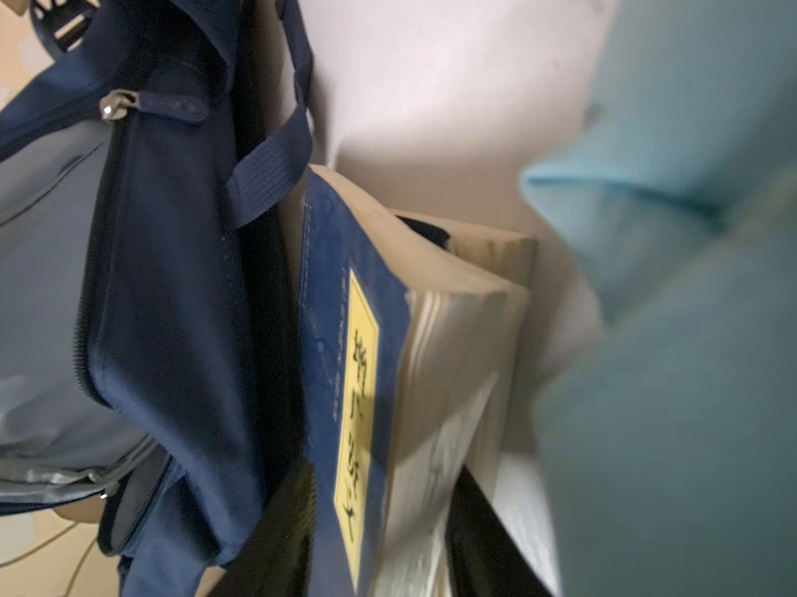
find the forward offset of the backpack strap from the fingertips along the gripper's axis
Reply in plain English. 11.2 cm ahead.
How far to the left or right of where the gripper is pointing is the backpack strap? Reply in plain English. 5.2 cm left, roughly.
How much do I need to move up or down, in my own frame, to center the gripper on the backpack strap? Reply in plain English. Go 5.4 cm up.
